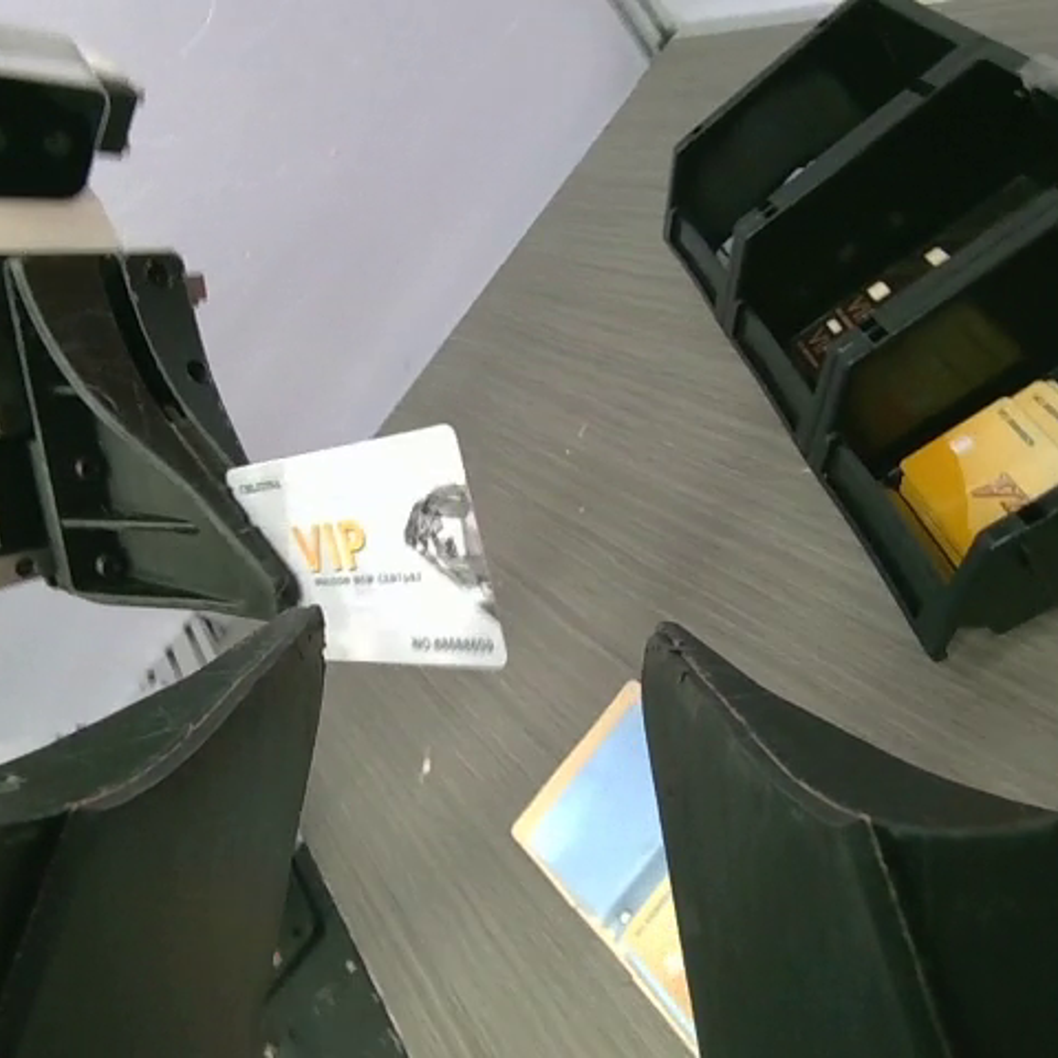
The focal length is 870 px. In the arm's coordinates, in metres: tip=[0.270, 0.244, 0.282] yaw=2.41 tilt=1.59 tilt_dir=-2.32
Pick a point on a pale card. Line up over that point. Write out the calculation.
Pale card: at (371, 519)
Spot straight below the gripper: (963, 960)
Offset right in the image ≈ -0.038 m
Offset up in the image ≈ 0.051 m
Image right, in the arm's axes = (cos(yaw), sin(yaw)) = (cos(2.41), sin(2.41)) = (-0.744, 0.668)
Image up, in the arm's axes = (-sin(yaw), cos(yaw)) = (-0.668, -0.744)
Move = offset right · image right + offset up · image up = -0.038 · (-0.744, 0.668) + 0.051 · (-0.668, -0.744) = (-0.006, -0.063) m
New position = tip + move = (0.270, 0.244) + (-0.006, -0.063) = (0.264, 0.181) m
Length of the move = √((-0.006)² + (-0.063)²) = 0.063 m
Already lined up (within 0.02 m)? 0.063 ≥ 0.02, so no
